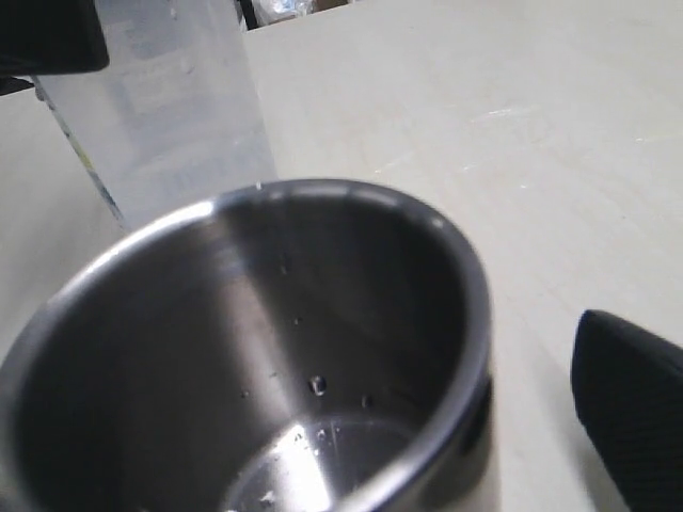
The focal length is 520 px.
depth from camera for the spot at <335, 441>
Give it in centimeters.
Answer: 13.8 cm
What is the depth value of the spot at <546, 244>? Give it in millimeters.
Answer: 197 mm
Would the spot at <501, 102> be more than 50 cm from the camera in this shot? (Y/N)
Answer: N
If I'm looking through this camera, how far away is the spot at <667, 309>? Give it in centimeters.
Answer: 16.4 cm
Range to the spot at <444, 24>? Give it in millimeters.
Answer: 426 mm
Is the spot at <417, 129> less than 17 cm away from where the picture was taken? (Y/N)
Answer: N
